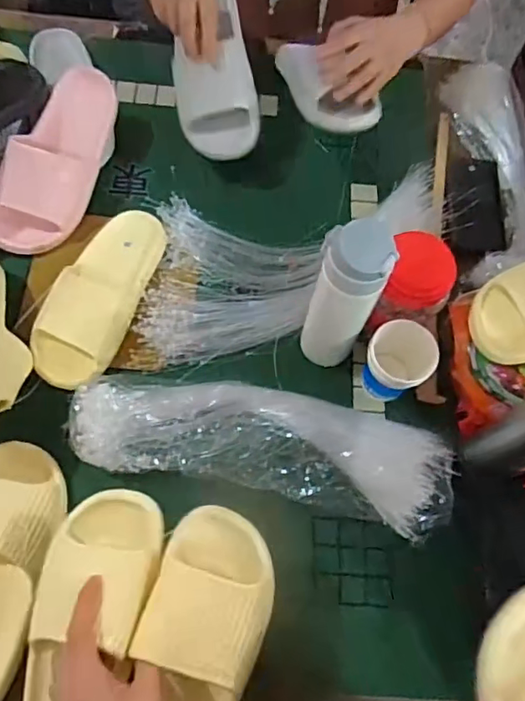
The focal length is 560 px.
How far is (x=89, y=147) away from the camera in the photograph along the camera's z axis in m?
0.754

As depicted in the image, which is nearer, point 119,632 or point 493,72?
point 119,632

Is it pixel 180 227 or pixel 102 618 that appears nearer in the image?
pixel 102 618

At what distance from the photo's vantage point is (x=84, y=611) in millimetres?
436

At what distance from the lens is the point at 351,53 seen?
0.715m

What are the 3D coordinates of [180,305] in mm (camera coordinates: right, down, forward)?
(-103, -56, 702)

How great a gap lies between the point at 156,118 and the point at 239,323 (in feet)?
1.044

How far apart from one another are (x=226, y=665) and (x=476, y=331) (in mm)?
421

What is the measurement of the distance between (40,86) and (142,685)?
73.9 cm

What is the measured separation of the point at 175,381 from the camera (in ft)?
2.194

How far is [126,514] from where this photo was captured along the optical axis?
49.2 centimetres

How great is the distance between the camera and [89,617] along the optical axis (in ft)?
1.427

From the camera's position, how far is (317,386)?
0.694 metres

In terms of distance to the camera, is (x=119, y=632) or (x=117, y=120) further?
(x=117, y=120)

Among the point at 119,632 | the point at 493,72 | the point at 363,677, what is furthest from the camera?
the point at 493,72

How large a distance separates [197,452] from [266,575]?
0.588ft

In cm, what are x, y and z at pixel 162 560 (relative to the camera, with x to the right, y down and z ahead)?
(-8.9, 18.6, 49.3)

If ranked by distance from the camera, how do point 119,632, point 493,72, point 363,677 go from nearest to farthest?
1. point 119,632
2. point 363,677
3. point 493,72

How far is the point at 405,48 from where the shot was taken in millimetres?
741

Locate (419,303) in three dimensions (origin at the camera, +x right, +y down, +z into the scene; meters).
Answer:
(0.175, -0.053, 0.622)

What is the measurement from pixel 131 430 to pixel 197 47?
1.593 feet

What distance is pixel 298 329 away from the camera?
0.687 metres

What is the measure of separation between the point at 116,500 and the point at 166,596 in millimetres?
92
